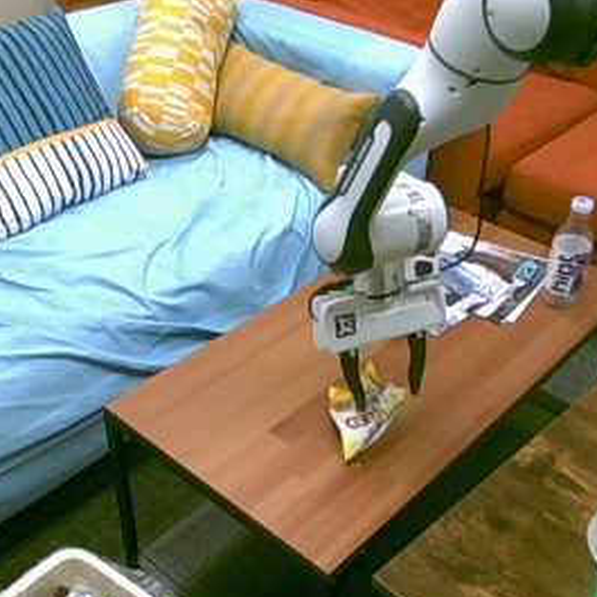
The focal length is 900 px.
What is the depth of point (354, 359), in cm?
124.3
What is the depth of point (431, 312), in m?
1.269
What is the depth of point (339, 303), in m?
1.209
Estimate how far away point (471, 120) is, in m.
0.958
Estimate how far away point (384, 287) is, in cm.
120.5
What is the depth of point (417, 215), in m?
1.097
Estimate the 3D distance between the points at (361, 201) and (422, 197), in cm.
11.6
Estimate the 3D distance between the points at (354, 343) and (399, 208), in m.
0.226
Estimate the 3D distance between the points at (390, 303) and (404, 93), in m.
0.362
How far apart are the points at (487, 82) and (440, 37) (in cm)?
6.7
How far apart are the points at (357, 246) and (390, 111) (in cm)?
17.0
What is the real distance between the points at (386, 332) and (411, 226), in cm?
20.4
